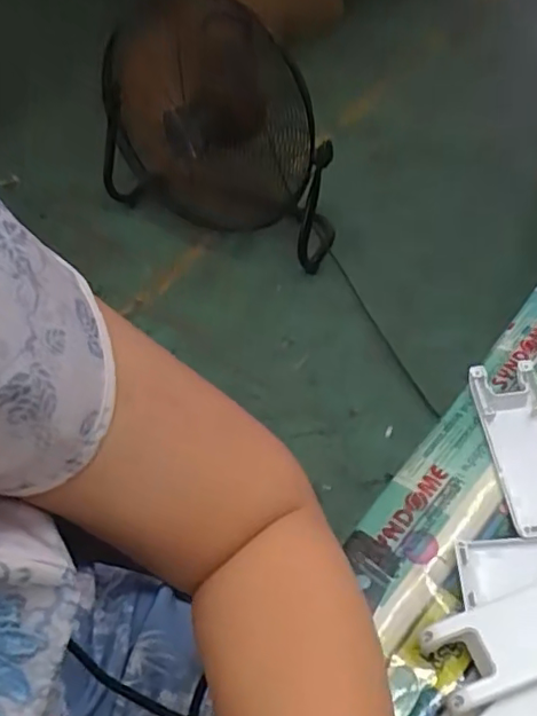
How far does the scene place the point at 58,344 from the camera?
0.218 metres

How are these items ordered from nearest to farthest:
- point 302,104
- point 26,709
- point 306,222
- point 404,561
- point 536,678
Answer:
point 26,709 → point 536,678 → point 404,561 → point 302,104 → point 306,222

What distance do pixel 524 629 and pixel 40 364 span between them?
0.813ft

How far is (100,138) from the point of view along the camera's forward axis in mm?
1489

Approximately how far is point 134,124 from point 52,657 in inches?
53.94

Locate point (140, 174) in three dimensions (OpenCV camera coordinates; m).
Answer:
(-0.290, -0.415, 1.517)

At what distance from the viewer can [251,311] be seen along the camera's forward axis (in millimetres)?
1501

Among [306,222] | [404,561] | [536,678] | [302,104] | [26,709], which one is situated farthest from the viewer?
[306,222]

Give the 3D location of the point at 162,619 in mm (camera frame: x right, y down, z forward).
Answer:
(-75, 185, 466)

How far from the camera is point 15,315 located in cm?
19.6

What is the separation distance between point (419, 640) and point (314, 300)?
1159 mm

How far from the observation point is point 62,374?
219 mm

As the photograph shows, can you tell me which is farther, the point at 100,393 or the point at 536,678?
the point at 536,678

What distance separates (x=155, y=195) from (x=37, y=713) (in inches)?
54.86

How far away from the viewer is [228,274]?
1.560 meters

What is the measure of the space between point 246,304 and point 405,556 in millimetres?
1199

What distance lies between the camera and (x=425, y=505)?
36.2 centimetres

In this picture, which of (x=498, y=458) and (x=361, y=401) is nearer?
(x=498, y=458)

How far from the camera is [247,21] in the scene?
119.9 centimetres

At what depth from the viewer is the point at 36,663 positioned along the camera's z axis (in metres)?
0.245

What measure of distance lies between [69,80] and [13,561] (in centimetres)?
141.4

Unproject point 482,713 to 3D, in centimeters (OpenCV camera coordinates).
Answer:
(9.5, 15.8, 28.8)

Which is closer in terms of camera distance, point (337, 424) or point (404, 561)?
point (404, 561)
